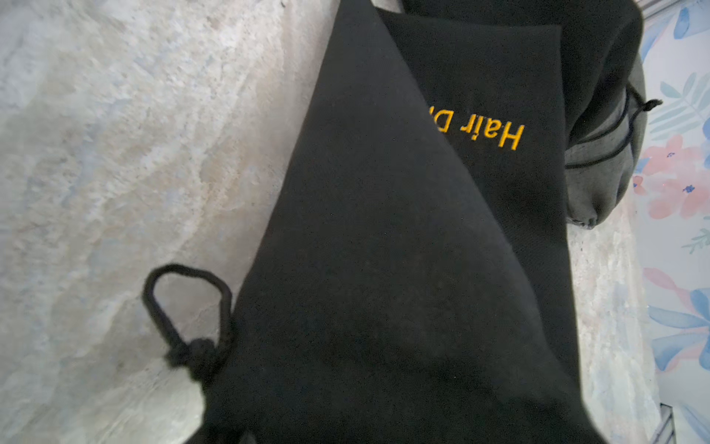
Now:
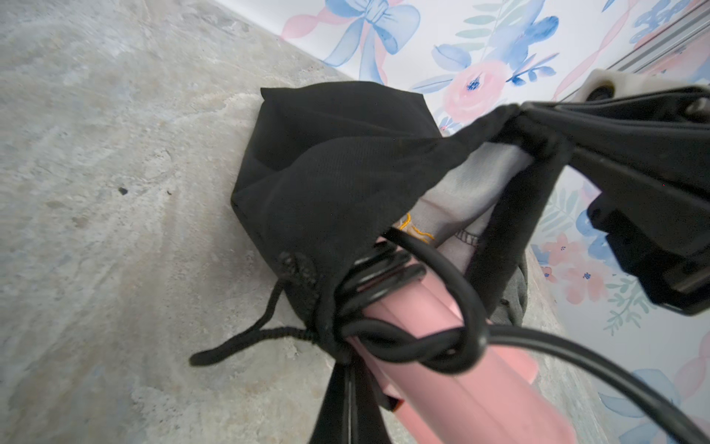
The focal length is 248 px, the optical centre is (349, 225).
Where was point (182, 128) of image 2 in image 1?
out of view
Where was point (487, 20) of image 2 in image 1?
out of view
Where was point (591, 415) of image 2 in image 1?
[634, 316]
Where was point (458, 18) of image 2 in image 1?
out of view
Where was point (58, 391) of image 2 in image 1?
[230, 176]
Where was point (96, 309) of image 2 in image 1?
[242, 114]
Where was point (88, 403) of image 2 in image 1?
[252, 191]
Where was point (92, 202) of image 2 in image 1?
[219, 2]
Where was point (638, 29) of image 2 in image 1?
out of view
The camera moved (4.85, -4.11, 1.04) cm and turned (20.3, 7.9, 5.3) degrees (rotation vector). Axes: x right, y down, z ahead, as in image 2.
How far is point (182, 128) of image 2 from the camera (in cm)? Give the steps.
In image 1: out of view, so can't triangulate
Estimated depth ≈ 18.9 cm
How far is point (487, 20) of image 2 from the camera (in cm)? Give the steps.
In image 1: out of view, so can't triangulate
Estimated depth ≈ 37.8 cm
